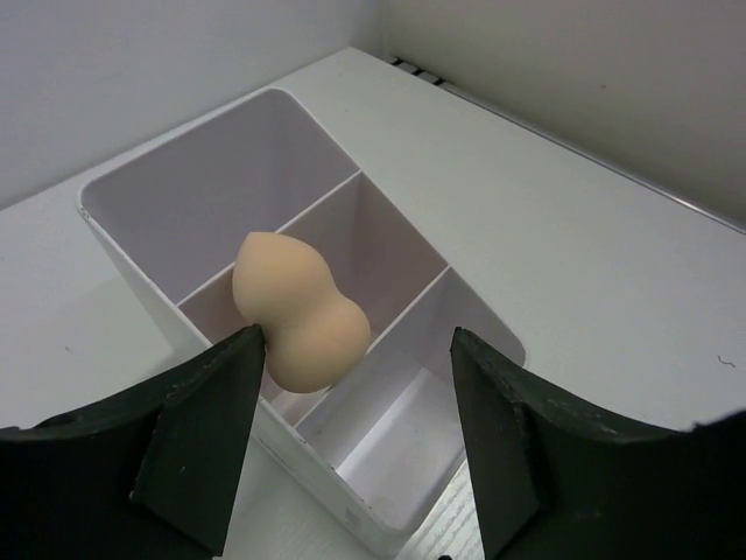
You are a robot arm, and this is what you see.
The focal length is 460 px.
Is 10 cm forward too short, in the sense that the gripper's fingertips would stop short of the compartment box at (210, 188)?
no
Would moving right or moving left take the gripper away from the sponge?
right
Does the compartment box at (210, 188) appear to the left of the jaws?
yes
